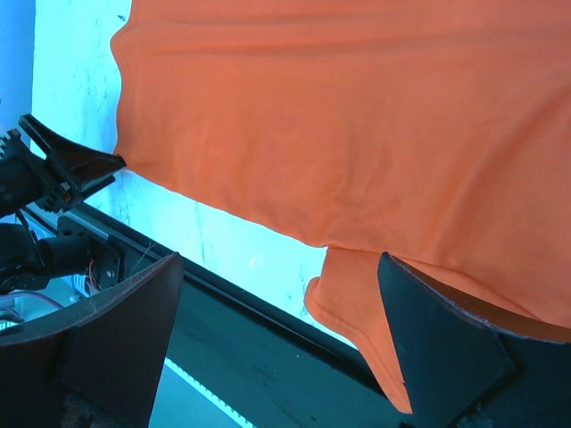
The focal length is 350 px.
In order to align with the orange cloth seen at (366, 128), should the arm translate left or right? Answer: right
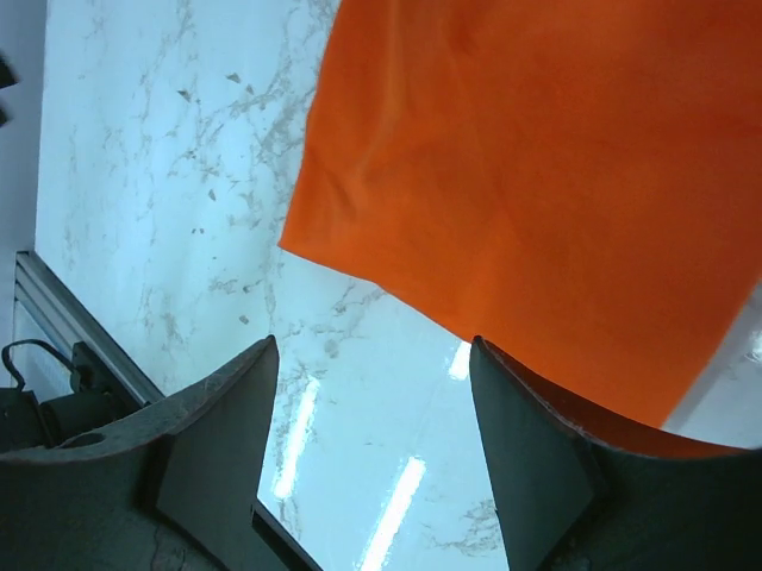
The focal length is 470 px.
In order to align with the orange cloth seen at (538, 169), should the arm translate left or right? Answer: right
